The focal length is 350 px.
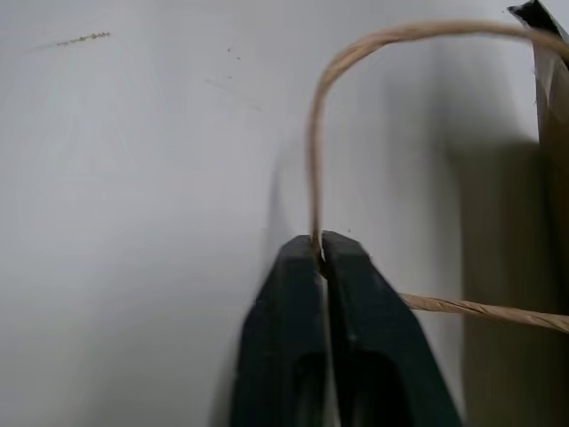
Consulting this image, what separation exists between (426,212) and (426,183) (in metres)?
0.014

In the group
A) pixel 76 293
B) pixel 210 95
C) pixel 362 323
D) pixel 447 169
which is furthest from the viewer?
pixel 447 169

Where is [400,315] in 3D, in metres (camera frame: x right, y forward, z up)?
(0.023, 0.065, -0.019)

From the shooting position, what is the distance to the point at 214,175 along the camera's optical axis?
4.26 inches

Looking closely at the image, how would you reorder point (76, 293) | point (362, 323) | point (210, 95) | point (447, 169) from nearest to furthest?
point (362, 323)
point (76, 293)
point (210, 95)
point (447, 169)

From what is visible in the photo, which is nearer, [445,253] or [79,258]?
[79,258]

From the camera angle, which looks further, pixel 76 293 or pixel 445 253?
pixel 445 253

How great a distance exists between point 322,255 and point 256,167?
4.3 cm

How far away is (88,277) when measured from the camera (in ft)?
0.281

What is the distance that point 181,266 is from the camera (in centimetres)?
9.5

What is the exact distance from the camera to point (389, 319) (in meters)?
0.064

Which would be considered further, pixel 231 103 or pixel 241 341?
pixel 231 103

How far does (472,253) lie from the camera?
0.471ft

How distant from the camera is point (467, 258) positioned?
0.462 ft

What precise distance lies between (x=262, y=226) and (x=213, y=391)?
0.156 ft

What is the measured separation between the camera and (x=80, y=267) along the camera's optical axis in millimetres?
86

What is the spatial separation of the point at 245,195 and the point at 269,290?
0.044 metres

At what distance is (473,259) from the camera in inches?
5.59

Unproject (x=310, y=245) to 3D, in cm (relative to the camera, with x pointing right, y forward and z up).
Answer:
(0.8, 8.7, -0.8)

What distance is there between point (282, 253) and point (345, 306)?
0.022 metres

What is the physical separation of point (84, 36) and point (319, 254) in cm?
9.7

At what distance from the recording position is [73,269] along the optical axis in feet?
0.279

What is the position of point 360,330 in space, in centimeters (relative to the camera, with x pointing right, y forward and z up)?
(1.4, 6.2, -2.1)
